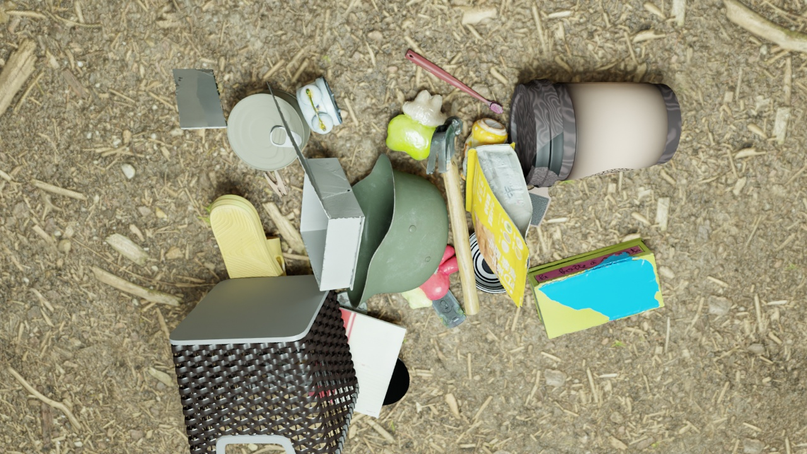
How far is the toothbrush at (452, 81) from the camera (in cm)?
97.0
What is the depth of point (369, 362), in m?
1.12
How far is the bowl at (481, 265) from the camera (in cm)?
105.2
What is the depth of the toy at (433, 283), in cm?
107.4
